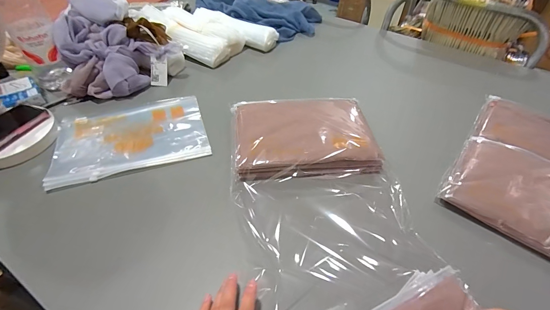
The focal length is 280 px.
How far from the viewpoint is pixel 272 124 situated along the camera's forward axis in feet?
1.909

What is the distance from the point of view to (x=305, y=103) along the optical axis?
642 mm

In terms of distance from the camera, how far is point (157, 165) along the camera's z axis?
550mm

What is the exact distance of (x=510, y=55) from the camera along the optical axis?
102.3cm

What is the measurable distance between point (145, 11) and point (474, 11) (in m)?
1.026

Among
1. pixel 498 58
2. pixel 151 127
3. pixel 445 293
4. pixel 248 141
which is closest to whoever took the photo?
pixel 445 293

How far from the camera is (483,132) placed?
614 mm

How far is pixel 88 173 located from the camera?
52.2 cm

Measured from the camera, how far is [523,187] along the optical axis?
1.623ft

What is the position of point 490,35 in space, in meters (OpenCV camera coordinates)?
(0.701, -0.388, 0.908)

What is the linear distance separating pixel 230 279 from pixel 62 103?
0.610 metres

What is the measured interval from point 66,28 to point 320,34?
0.744 meters

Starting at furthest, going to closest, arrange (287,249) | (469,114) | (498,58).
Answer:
(498,58), (469,114), (287,249)

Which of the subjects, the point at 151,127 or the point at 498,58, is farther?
the point at 498,58

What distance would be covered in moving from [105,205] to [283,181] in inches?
12.53

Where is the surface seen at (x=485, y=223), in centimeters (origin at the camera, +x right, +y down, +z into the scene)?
(36.1, 11.8, 47.9)

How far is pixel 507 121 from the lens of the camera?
24.35 inches

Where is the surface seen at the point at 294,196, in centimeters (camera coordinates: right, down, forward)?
(3.5, 7.4, 49.7)

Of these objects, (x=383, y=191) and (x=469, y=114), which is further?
(x=469, y=114)

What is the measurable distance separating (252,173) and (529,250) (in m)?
0.470

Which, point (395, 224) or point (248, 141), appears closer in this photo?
point (395, 224)

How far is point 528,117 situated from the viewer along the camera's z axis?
23.97 inches

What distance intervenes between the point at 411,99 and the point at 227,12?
2.140ft
